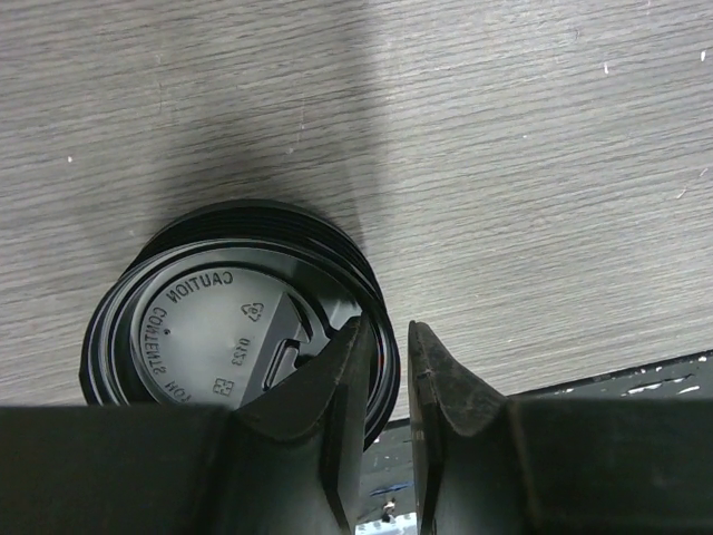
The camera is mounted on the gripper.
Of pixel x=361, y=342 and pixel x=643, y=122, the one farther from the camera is pixel x=643, y=122.
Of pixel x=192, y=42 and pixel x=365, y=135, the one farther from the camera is pixel x=365, y=135.
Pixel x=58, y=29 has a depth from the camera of 5.3in.
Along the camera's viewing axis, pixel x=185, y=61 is 5.6in out.
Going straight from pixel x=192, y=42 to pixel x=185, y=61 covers 0.2in.
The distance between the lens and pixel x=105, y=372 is 5.7in.
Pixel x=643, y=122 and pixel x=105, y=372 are 7.7in apart.
